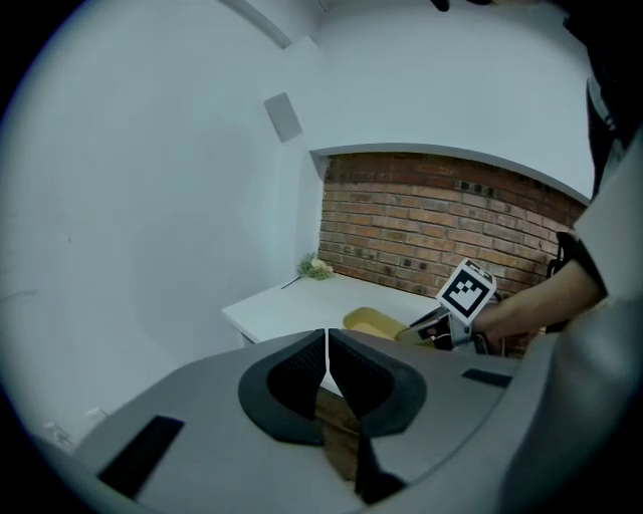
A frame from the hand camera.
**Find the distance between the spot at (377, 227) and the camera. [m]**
0.73 metres

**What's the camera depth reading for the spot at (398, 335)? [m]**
0.26 metres

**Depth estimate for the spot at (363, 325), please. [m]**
0.31 metres

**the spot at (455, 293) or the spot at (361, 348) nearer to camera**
The spot at (361, 348)

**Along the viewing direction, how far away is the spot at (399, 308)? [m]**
0.56 metres

